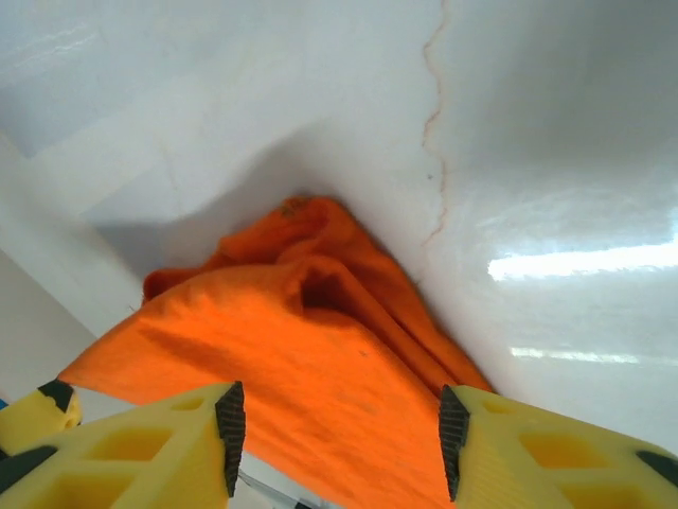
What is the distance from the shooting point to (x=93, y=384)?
0.266m

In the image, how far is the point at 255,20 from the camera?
107mm

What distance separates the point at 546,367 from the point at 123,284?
31.5cm

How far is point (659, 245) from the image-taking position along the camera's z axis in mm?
91

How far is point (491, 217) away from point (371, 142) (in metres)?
0.038

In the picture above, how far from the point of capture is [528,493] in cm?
5.3

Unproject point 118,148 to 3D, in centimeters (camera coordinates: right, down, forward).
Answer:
(-10.1, -4.9, 19.1)

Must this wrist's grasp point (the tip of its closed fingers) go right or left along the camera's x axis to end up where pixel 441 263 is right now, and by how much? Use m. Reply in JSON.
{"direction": "right", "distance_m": 0.031}

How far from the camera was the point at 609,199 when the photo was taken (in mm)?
90

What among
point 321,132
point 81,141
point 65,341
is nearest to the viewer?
point 321,132

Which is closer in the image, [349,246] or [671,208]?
[671,208]

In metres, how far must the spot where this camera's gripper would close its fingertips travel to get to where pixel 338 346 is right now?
0.061

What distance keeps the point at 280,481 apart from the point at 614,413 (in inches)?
22.19

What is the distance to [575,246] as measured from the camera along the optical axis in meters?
0.102

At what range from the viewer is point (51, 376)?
0.614 m

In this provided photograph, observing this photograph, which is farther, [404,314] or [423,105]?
[404,314]

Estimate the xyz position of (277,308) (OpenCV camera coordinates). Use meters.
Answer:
(-0.022, 0.019, 0.150)

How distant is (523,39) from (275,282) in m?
0.103

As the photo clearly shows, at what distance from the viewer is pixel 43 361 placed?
0.609 meters

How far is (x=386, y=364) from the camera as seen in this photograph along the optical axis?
5.97 inches

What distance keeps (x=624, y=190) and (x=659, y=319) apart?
0.039 metres

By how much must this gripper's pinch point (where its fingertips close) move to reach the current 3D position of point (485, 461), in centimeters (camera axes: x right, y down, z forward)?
(2.3, 0.0, -2.7)

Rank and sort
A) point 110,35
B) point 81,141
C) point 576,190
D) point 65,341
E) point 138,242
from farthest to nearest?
1. point 65,341
2. point 138,242
3. point 81,141
4. point 110,35
5. point 576,190

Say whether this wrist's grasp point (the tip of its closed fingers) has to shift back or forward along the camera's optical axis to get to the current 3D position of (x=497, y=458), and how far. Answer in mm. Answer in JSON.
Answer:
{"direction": "back", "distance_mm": 31}

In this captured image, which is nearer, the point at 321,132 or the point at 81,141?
the point at 321,132

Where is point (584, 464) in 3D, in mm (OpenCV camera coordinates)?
(38, 32, 64)

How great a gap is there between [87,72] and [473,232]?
158mm
